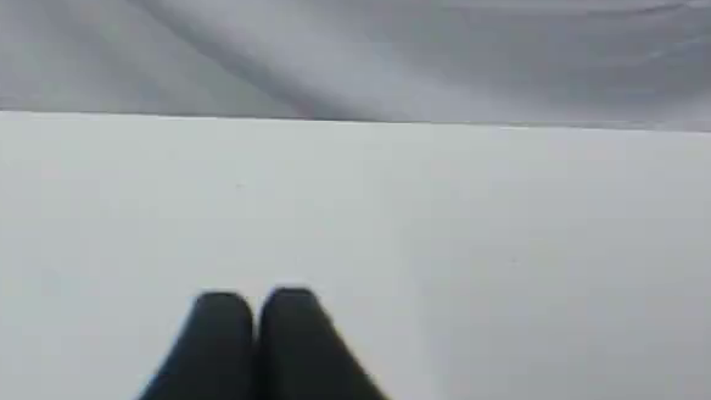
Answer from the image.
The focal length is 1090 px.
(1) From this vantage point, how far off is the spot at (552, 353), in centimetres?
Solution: It's roughly 49.3 centimetres from the lens.
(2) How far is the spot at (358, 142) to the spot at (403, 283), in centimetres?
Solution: 15.5 centimetres
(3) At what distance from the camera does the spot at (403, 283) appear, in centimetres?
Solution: It's about 53.0 centimetres away.
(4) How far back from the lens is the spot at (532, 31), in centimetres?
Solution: 117.5 centimetres from the camera.
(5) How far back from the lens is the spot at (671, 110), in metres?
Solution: That's 1.250 metres.
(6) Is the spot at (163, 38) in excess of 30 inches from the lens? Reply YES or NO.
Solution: YES
